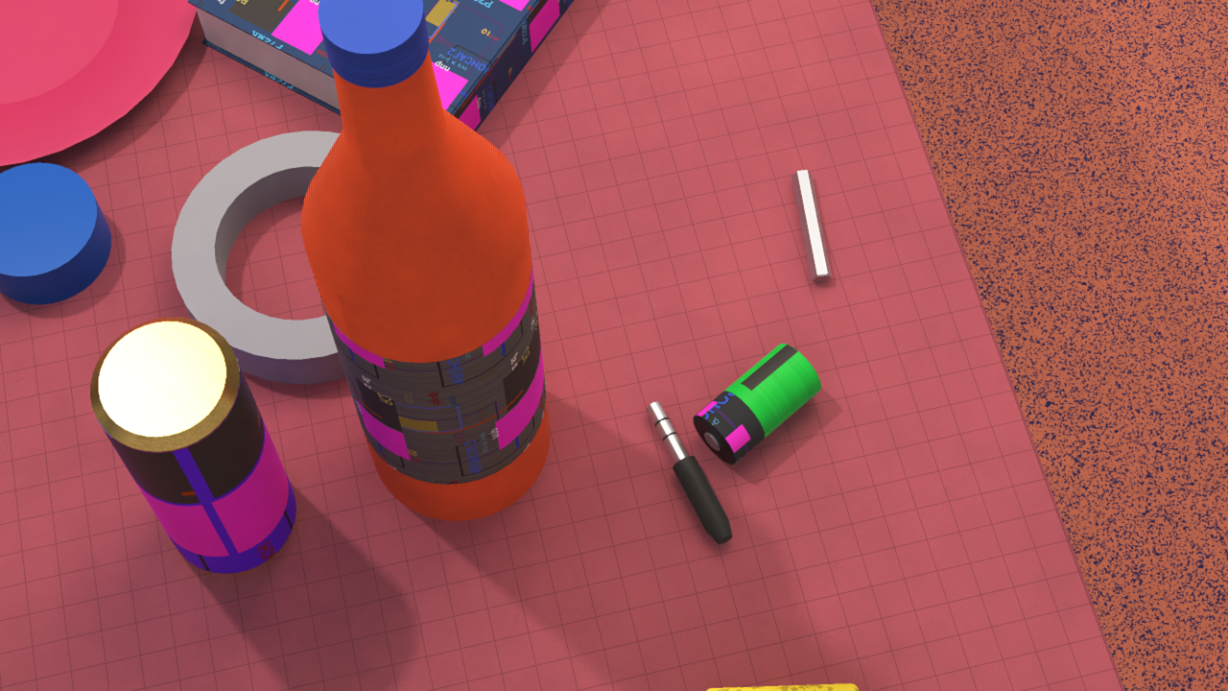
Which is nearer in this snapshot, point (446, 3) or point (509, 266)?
point (509, 266)

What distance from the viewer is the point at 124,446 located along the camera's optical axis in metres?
0.680

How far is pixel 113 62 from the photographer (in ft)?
2.938

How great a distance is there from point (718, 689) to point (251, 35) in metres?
0.368

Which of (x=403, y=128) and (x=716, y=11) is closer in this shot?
(x=403, y=128)

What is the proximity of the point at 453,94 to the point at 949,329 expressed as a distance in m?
0.241

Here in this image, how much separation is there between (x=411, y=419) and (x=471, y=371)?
0.043 metres

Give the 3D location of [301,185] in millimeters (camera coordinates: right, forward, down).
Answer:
(-140, 866, -71)

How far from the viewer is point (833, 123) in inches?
34.92

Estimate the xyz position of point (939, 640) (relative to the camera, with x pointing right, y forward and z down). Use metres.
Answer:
(0.131, 0.777, 0.118)

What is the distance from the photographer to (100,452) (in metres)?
0.819

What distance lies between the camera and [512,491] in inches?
31.33

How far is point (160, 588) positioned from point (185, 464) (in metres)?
0.121

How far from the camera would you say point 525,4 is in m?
0.879

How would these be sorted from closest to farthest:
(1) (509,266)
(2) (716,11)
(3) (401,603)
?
1. (1) (509,266)
2. (3) (401,603)
3. (2) (716,11)

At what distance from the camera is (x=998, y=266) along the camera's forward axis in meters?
1.923

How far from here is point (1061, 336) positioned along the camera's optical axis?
6.194 ft
